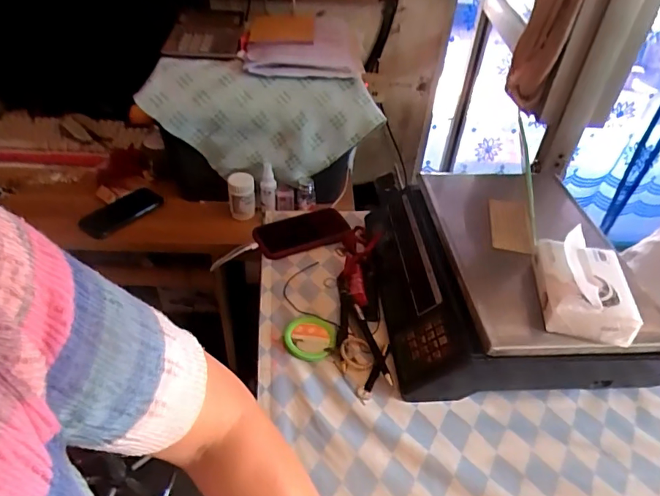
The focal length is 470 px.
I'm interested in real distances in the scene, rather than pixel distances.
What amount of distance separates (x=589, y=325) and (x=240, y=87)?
776mm

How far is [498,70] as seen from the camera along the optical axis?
166.2cm

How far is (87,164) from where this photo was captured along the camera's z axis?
1.212 meters

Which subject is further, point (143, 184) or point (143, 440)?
point (143, 184)

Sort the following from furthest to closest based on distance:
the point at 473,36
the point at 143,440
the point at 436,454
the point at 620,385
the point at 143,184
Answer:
1. the point at 473,36
2. the point at 143,184
3. the point at 620,385
4. the point at 436,454
5. the point at 143,440

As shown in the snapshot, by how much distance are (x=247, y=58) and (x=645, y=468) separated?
0.979 meters

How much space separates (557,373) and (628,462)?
4.79 inches

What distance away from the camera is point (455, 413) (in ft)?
1.846

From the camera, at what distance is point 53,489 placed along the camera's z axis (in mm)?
211

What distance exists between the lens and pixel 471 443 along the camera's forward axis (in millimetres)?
537

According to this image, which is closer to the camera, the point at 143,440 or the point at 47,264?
the point at 47,264

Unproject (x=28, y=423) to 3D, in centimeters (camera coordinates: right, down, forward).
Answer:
(-13.8, 8.0, 21.2)

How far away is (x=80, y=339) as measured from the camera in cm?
24.4

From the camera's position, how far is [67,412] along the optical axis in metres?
0.248

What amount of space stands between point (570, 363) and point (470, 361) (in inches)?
4.56

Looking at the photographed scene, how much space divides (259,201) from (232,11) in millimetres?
562

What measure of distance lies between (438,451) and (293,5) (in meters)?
1.318

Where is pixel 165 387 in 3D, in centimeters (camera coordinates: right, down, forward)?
(-10.3, 8.7, 29.3)

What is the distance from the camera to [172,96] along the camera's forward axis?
0.959 metres

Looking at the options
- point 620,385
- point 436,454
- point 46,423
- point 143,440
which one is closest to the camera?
point 46,423

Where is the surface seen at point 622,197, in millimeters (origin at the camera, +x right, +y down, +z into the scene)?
(1234, -212, 2021)

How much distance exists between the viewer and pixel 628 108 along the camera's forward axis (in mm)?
1722

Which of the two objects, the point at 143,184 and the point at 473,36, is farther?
the point at 473,36
